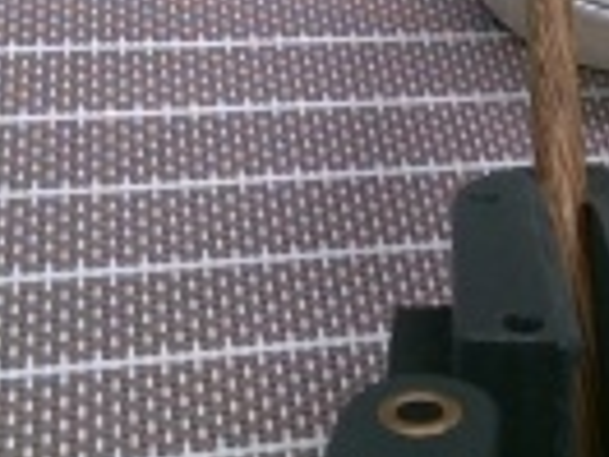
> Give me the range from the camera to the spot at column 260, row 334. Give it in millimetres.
128 mm
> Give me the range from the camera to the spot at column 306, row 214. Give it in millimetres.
138 mm
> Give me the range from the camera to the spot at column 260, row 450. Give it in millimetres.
120 mm
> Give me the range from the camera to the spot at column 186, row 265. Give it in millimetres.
133 mm
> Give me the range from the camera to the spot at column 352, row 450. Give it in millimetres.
69 mm
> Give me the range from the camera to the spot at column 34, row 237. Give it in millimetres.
134 mm
